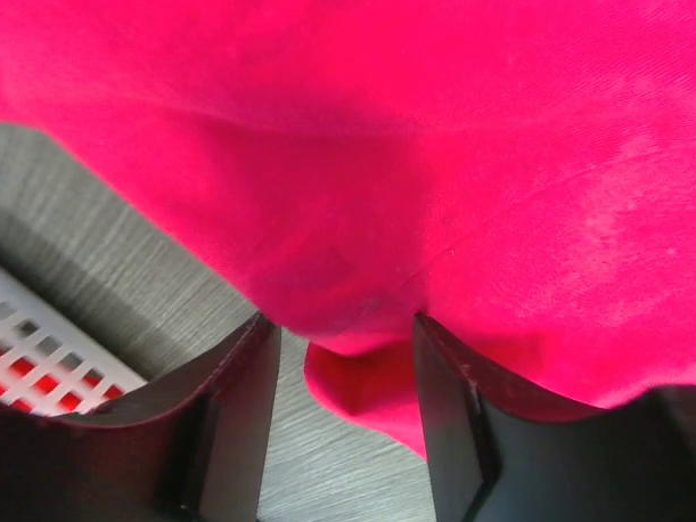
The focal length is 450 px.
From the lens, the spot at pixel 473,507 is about 0.074 meters away.
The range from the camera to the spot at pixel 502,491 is 0.063 meters.
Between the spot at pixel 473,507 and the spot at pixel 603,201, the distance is 0.080 meters.
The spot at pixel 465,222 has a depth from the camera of 0.119 meters.
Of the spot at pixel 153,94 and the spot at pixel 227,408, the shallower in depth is the spot at pixel 227,408.
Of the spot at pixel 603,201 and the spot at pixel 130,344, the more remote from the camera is the spot at pixel 130,344.
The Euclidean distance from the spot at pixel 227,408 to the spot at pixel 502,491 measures 0.050 meters.
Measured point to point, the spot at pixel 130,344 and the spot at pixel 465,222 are 0.169 meters apart.
